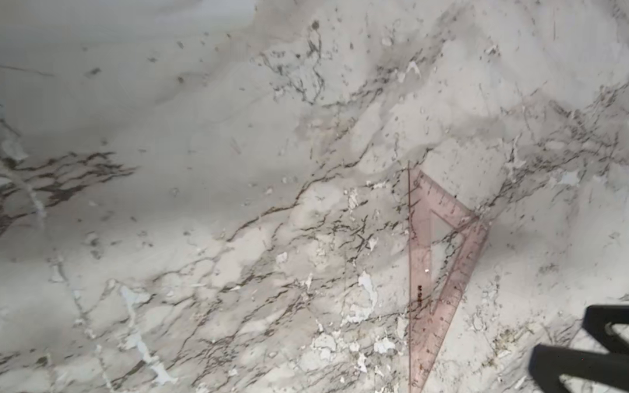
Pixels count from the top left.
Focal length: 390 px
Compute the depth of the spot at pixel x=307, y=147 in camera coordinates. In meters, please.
about 0.207 m
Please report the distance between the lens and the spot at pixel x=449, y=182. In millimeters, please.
about 232 mm
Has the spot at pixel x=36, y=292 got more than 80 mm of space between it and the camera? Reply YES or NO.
YES
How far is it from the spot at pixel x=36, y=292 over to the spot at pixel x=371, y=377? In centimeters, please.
about 15.5 cm
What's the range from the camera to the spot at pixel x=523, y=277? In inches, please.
about 9.7 in
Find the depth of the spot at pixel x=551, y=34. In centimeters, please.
about 26.6 cm
